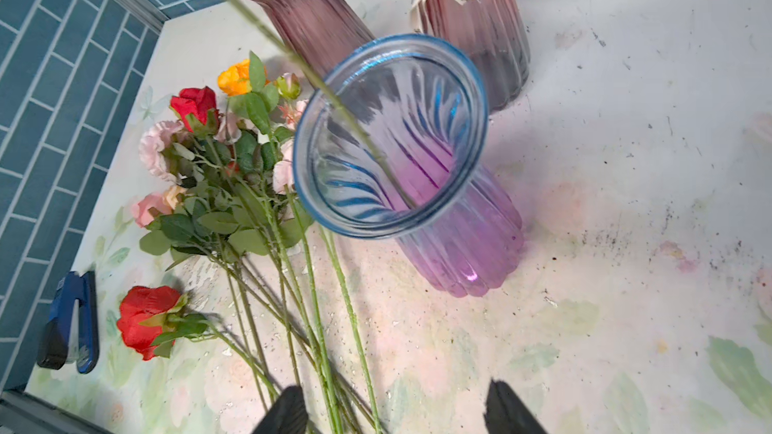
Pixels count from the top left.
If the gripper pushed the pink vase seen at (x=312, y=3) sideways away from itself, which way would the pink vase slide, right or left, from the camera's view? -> left
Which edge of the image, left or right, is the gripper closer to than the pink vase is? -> right
